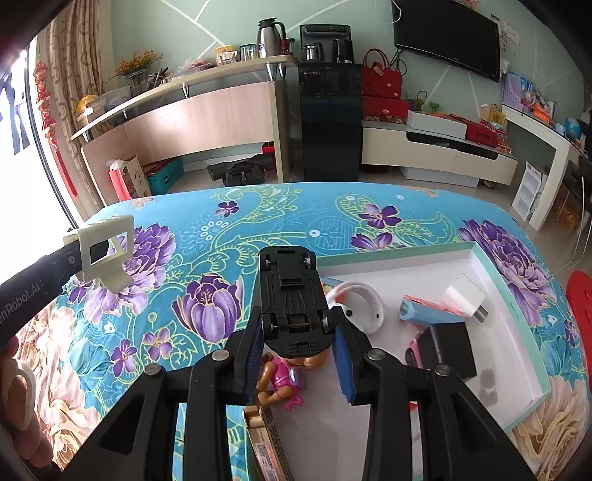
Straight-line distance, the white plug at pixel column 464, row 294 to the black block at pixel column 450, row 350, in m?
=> 0.087 m.
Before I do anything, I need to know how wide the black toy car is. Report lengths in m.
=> 0.035 m.
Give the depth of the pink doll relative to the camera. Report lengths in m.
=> 0.158 m.
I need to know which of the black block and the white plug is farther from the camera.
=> The white plug.
